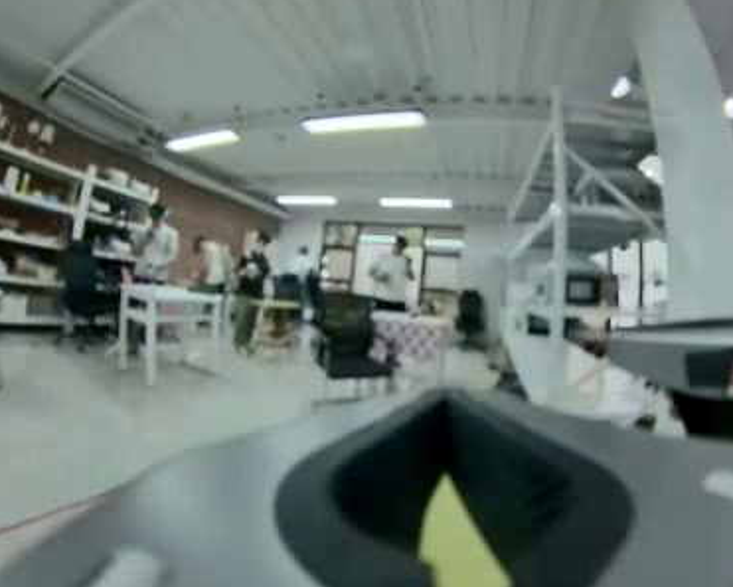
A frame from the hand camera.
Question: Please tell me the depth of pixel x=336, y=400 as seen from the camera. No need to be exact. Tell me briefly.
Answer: Looks like 2.6 m.

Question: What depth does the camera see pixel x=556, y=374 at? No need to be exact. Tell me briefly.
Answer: About 0.9 m from the camera.

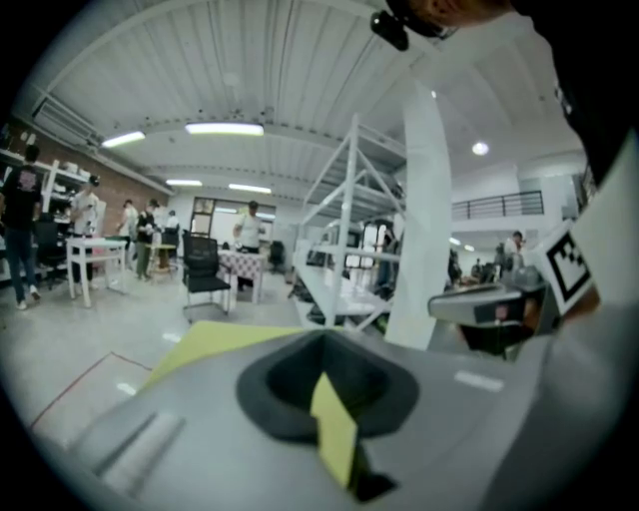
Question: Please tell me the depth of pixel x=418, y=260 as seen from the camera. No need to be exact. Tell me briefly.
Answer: Looks like 0.8 m.

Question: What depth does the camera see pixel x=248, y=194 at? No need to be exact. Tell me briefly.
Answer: About 4.4 m from the camera.

